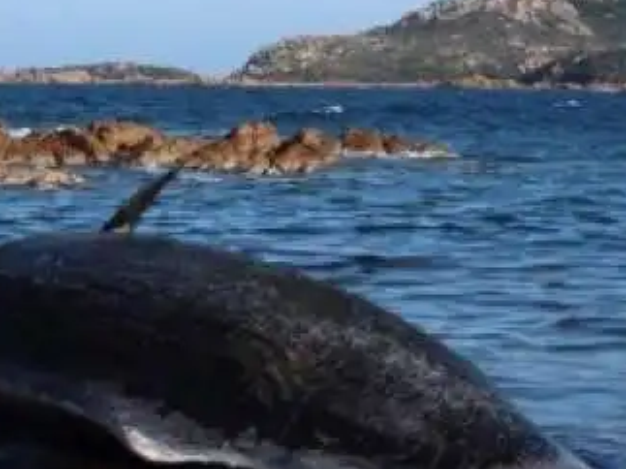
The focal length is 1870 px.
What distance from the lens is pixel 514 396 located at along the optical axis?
10.3 meters

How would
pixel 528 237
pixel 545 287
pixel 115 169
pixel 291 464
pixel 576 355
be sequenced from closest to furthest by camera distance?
pixel 291 464 → pixel 576 355 → pixel 545 287 → pixel 528 237 → pixel 115 169

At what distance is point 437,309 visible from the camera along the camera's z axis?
600 inches

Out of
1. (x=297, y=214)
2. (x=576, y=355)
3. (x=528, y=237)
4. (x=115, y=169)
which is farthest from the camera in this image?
(x=115, y=169)

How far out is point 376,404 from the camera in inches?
261

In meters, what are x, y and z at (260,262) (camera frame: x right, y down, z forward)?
(-0.21, 0.11, 7.39)

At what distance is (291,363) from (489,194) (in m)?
28.7

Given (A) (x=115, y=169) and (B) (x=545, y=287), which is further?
(A) (x=115, y=169)

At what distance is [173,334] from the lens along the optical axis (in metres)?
6.82

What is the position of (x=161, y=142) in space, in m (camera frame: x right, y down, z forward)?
(-3.74, -2.27, 46.54)

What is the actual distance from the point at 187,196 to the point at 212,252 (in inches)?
1072

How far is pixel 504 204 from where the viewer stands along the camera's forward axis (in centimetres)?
3184

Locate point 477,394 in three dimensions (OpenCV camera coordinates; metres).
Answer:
(0.61, 0.59, 6.87)

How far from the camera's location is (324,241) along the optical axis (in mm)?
23811

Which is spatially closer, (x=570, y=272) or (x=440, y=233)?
(x=570, y=272)

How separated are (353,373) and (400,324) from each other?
46cm

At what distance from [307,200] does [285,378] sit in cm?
2680

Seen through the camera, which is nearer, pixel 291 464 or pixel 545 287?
pixel 291 464

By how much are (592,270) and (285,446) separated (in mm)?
12836

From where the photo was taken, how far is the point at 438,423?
6.63 meters

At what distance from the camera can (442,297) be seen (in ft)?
53.3

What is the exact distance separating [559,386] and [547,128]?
67.8 meters

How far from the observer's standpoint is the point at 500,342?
12.9 m
